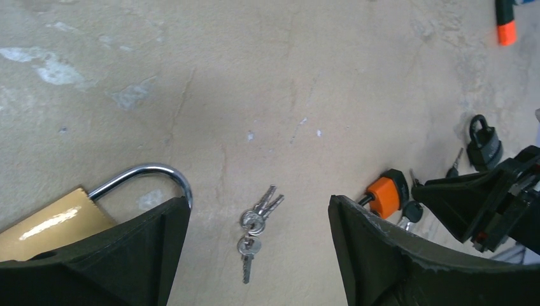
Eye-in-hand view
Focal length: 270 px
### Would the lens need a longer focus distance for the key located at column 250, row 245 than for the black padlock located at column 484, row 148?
no

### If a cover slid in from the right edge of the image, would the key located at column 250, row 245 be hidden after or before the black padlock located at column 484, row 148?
after

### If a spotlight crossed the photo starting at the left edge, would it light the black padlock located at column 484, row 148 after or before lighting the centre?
after

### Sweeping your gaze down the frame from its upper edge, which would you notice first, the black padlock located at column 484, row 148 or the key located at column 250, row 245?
the black padlock

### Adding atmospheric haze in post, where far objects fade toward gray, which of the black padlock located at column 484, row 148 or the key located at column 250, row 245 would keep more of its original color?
the key

